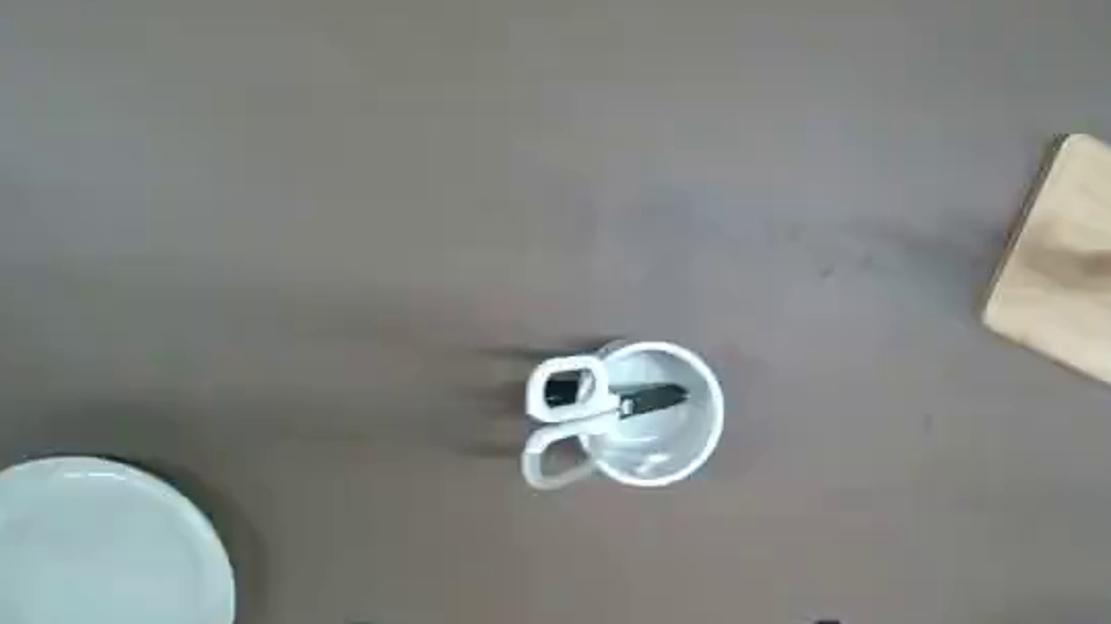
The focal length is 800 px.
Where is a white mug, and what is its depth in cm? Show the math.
Pixel: (662, 447)
Edges: (620, 342), (623, 482)
Size in the image = √((623 - 620)² + (482 - 342)²) = 140 px
Physical size ≈ 9.3 cm
Distance from the camera = focal length · physical size / size in the image = 800 · 9.3 / 140 = 53.1 cm
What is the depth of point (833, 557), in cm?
64.0
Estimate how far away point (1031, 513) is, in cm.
65.6
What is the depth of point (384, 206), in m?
0.56
